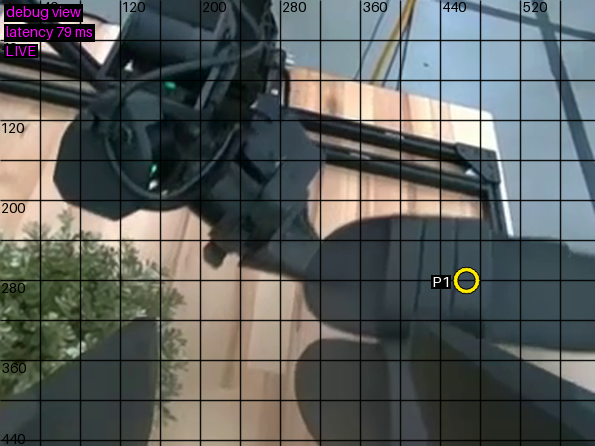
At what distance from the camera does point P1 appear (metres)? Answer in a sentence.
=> Point P1 appears at a camera distance of 0.42 m.
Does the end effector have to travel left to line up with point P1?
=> no
